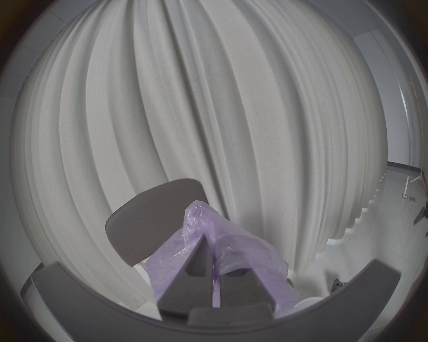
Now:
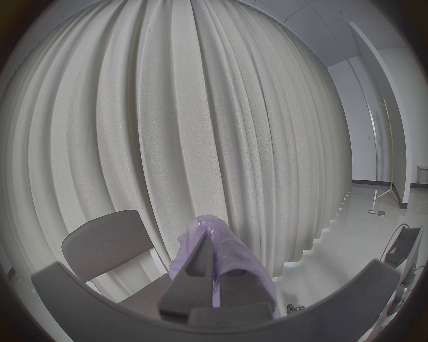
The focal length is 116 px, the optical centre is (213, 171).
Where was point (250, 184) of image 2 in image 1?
[315, 145]
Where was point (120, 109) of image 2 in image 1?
[173, 71]
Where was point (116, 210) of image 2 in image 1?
[169, 179]
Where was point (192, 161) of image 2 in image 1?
[257, 120]
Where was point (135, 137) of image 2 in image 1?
[192, 99]
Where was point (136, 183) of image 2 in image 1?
[198, 144]
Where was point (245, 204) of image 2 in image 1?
[309, 167]
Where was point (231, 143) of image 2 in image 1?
[291, 104]
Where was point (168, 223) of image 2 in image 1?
[237, 186]
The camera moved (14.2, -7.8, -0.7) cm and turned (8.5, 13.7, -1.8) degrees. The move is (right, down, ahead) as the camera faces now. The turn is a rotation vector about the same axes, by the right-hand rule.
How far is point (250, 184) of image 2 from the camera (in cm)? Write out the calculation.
Match in image 1: (315, 145)
Lens distortion: too large to triangulate
Depth ≈ 42.5 cm
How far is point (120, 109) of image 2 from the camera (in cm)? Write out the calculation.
Match in image 1: (173, 71)
Lens distortion: too large to triangulate
Depth ≈ 32.7 cm
